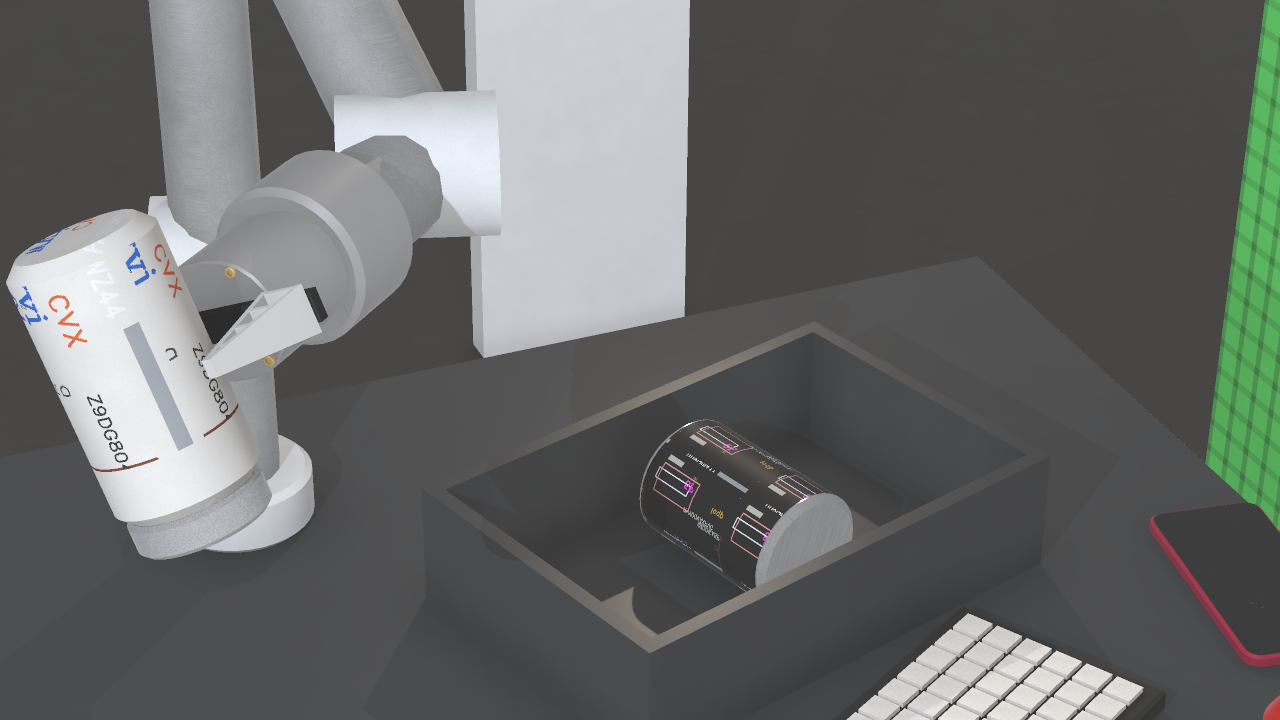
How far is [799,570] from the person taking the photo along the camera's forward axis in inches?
59.70

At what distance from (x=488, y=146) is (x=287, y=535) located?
1.512ft

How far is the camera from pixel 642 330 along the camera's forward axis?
74.33 inches

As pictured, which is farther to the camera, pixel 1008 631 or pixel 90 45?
pixel 90 45

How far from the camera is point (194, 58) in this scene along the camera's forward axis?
4.941 ft

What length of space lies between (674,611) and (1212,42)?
3076mm

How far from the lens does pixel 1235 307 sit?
314.0 cm

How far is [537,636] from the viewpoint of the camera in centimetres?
153.6

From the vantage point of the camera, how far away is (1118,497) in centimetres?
171.6

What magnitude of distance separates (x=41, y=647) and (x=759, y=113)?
276.6 cm

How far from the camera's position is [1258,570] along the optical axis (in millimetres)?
1636

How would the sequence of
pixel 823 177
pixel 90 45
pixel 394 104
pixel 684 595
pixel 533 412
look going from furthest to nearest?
pixel 90 45
pixel 823 177
pixel 533 412
pixel 684 595
pixel 394 104

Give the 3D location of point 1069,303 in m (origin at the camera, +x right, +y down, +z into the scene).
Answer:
(0.571, -0.075, 3.747)

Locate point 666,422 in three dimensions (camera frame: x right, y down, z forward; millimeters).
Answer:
(16, 37, 1682)

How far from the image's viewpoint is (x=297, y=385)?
11.654ft

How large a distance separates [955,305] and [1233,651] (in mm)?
411

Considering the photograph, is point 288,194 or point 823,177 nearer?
point 288,194
